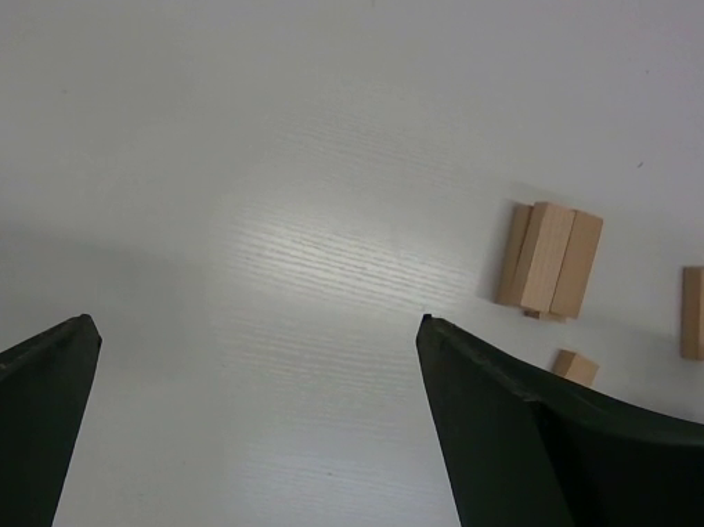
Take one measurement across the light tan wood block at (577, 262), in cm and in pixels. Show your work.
Actual span ≈ 7.5 cm
Edges: (563, 316), (590, 214)
Span in pixels = √((590 - 563)² + (316 - 214)²) = 106 px
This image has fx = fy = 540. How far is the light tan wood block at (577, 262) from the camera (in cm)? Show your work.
Depth = focal length × actual span / span in pixels = 540 × 7.5 / 106 = 38.2 cm
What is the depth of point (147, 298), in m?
0.341
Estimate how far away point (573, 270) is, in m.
0.381
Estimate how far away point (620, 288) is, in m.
0.424
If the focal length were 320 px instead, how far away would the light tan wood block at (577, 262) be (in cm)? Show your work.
Depth = focal length × actual span / span in pixels = 320 × 7.5 / 106 = 22.6 cm
